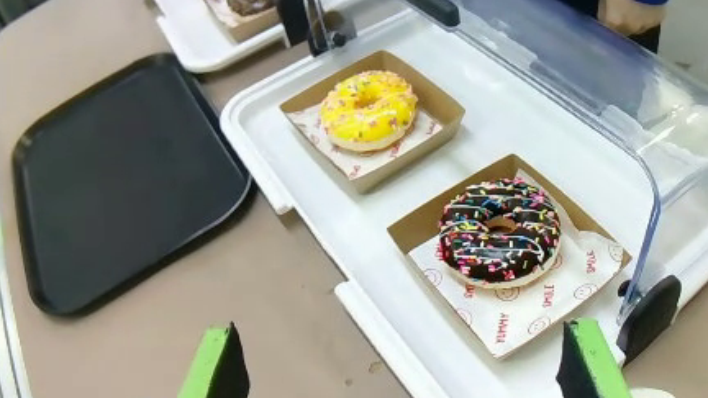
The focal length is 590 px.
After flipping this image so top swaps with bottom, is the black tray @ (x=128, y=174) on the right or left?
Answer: Left
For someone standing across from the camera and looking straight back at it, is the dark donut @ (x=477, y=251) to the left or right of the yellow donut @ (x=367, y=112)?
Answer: Left
